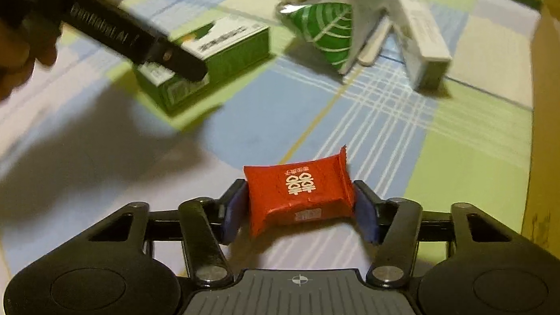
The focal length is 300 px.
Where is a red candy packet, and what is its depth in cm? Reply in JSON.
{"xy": [305, 191], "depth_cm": 13.1}
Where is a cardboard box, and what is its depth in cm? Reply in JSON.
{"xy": [229, 44], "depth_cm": 23.7}
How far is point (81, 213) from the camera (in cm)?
15.3
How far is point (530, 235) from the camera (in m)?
0.12
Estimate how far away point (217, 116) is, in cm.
21.7
